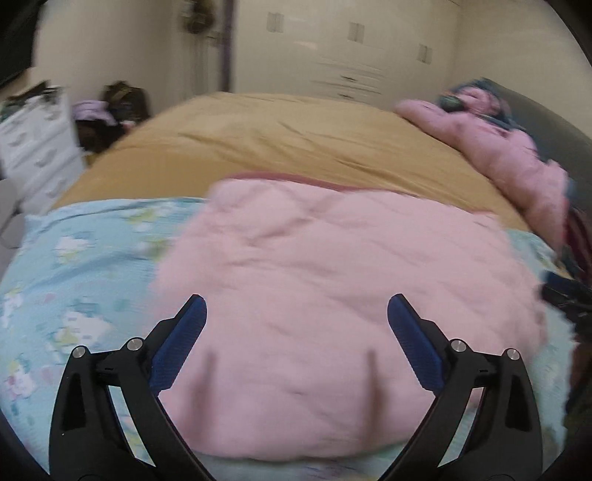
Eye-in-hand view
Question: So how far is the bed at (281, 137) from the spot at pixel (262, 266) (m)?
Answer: about 0.54 m

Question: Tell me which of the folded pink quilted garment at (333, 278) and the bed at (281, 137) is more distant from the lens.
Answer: the bed

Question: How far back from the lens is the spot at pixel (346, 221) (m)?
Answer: about 0.23 m

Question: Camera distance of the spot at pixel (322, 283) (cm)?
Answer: about 19 cm

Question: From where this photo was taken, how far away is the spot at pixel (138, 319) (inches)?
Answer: about 8 in

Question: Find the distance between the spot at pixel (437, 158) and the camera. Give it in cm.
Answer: about 73 cm

